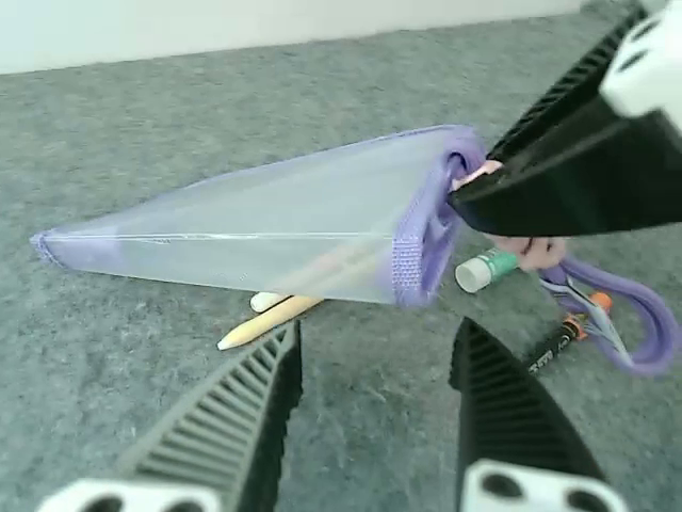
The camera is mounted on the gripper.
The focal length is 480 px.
Need depth of the point at (643, 126) from the camera. -> It's roughly 8.9cm from the lens.
How much farther from the viewer is the point at (274, 126) than the pencil at (266, 320)? -> Depth difference is 12.8cm.
What is the Euclidean distance between the point at (274, 126) and the pencil at (266, 320)? -> I'd say 19.6cm.
Tell me how far into the scene the point at (232, 402) sits, measured from the camera. -> Around 9.6cm.
What's the camera's distance to the point at (425, 450)? -> It's 25.2cm away.
Going by depth from the camera, is the point at (229, 321) the nearer one relative to the point at (524, 149)? -> No
